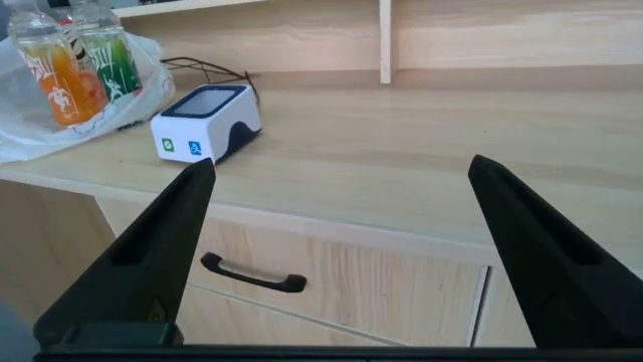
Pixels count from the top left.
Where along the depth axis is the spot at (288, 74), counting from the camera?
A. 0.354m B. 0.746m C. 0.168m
B
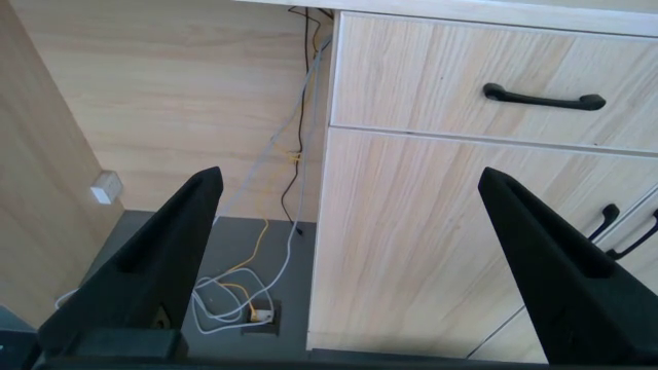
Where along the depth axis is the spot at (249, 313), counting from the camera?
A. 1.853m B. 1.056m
B
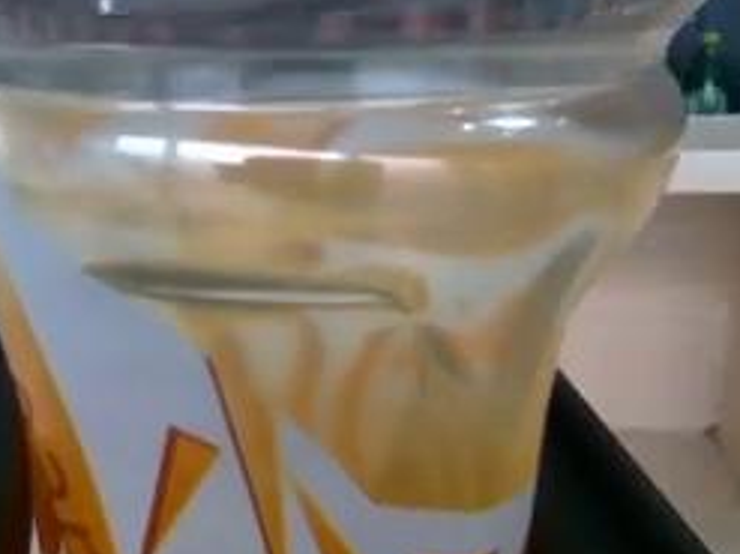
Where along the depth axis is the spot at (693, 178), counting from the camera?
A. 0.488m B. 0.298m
A
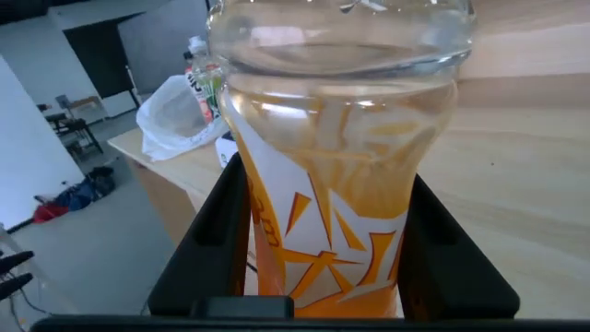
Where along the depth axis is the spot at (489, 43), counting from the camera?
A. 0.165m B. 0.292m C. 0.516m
C
